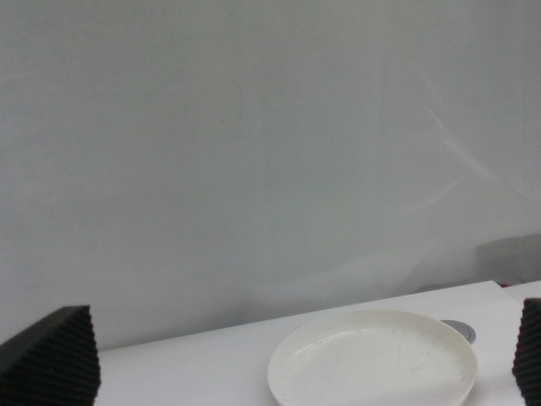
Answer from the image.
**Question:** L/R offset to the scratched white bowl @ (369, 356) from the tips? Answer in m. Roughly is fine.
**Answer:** Close to 0.07 m right.

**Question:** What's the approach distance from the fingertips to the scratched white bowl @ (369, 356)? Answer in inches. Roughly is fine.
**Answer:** Roughly 13 in ahead of the tips.

